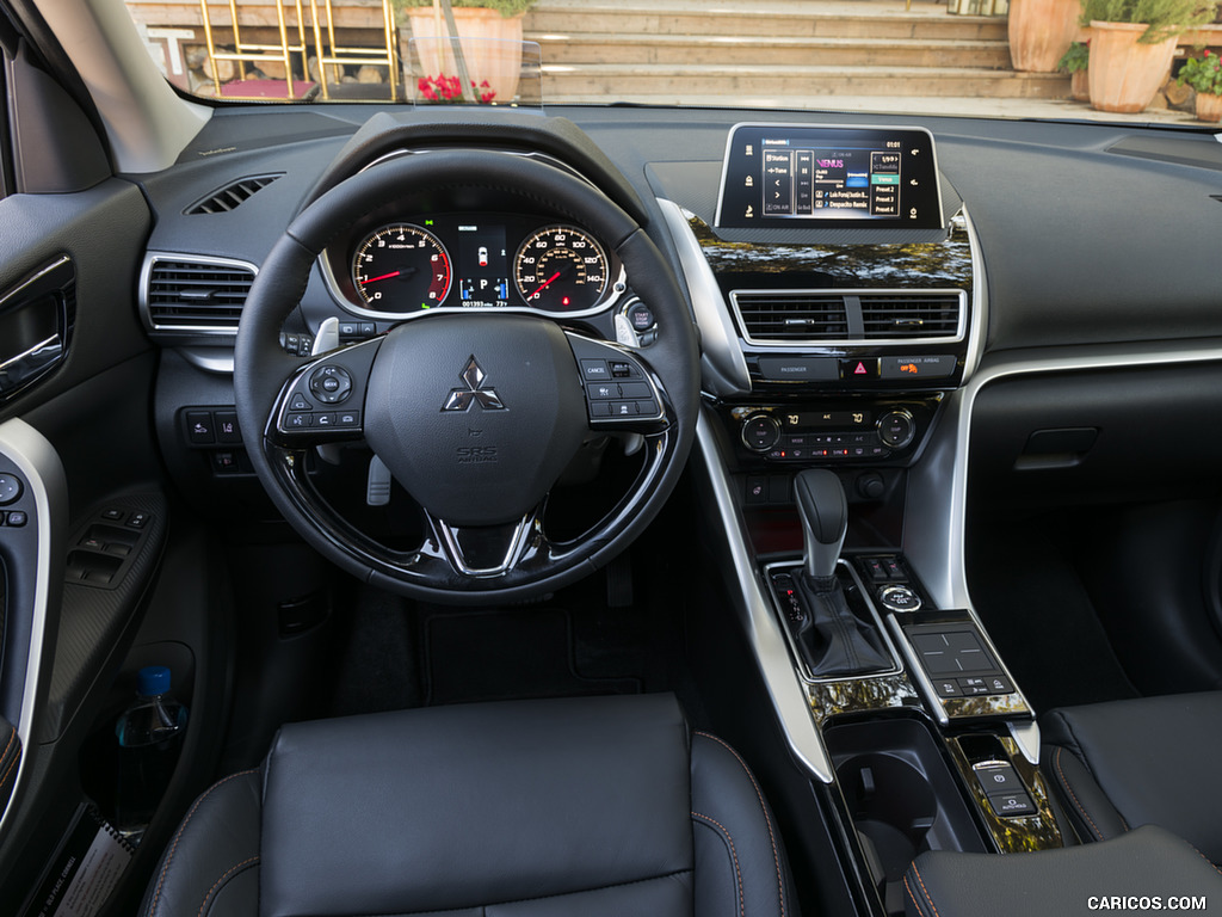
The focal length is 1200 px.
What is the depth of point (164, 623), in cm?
114.3
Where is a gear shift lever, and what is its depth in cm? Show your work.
Pixel: (822, 589)
Edges: (810, 468), (843, 676)
Size in the image = √((843 − 810)² + (676 − 468)²) = 211 px
Physical size ≈ 18.8 cm
Depth = focal length × physical size / size in the image = 1200 × 18.8 / 211 = 106.9 cm
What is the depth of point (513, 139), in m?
0.95
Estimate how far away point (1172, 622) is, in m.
1.37
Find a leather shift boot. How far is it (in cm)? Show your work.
Pixel: (835, 631)
Edges: (797, 573), (864, 674)
Size in the image = √((864 − 797)² + (674 − 573)²) = 121 px
Physical size ≈ 10.8 cm
Depth = focal length × physical size / size in the image = 1200 × 10.8 / 121 = 107.1 cm
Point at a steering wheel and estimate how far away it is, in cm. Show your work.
Pixel: (468, 399)
Edges: (238, 369), (692, 424)
Size in the image = √((692 − 238)² + (424 − 369)²) = 457 px
Physical size ≈ 34.0 cm
Depth = focal length × physical size / size in the image = 1200 × 34.0 / 457 = 89.3 cm
